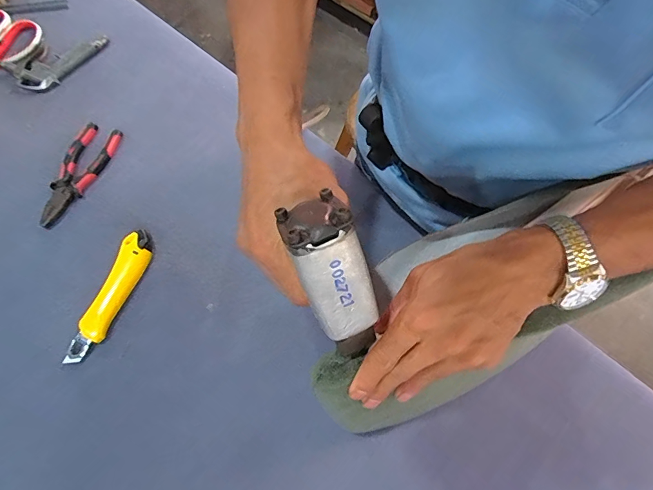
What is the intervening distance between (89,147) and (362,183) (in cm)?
37.2

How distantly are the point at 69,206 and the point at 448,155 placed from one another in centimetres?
46.7

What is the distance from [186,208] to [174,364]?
200 millimetres

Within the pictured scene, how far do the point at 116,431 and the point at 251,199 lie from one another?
328mm

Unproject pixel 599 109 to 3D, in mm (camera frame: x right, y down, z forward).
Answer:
(155, -77, 231)

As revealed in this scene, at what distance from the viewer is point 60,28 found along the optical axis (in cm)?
62.5

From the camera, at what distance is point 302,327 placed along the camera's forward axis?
18.96 inches

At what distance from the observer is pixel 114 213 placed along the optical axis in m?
0.52

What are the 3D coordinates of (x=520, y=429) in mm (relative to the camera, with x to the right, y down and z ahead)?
(220, 209, 459)

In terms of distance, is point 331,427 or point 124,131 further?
point 124,131

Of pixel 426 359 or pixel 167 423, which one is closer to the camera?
pixel 426 359

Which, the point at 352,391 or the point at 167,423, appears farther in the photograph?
the point at 167,423

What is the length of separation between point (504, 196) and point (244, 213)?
0.25 meters

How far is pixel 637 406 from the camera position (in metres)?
0.48

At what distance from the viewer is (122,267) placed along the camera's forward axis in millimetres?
488

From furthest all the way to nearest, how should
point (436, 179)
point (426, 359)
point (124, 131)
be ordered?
point (124, 131) > point (436, 179) > point (426, 359)

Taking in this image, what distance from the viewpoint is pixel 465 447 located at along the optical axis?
450 millimetres

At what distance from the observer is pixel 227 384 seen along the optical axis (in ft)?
1.51

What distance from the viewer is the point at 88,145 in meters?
0.54

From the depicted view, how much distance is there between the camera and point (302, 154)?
283 millimetres

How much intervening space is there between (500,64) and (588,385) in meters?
0.41

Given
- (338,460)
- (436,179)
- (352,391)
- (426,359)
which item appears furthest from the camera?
(338,460)

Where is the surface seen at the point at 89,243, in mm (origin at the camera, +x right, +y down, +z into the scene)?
(-293, -2, 501)
